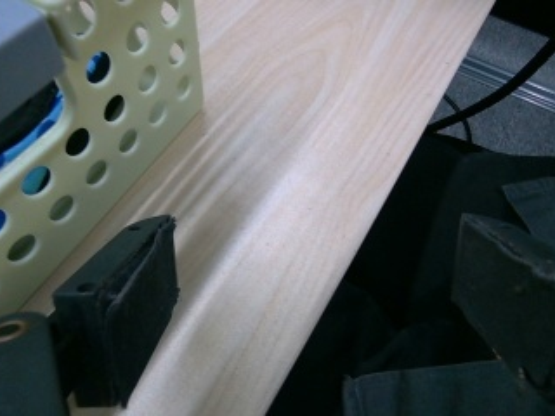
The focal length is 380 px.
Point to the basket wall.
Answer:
(104, 111)

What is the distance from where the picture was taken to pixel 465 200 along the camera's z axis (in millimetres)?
262

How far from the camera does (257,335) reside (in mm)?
119

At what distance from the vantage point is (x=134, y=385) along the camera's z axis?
7.4cm

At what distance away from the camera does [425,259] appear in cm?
26.1

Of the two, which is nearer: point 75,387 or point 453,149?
point 75,387

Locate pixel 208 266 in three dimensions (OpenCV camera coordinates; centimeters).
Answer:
(-2.3, 2.0, 13.0)

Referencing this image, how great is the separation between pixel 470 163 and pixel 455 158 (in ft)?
0.043

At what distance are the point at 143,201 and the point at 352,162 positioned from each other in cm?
8.4

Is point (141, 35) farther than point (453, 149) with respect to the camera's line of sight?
No

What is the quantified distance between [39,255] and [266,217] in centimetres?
7.3

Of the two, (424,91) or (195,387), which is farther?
(424,91)

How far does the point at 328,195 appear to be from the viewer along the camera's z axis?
147 mm

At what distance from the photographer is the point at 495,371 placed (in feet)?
0.596

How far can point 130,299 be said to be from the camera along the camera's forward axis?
0.072 metres

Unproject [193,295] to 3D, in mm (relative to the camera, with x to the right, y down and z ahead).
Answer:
(-28, 29, 124)

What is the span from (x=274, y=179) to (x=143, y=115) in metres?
0.053

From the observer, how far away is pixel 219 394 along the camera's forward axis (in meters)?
0.110
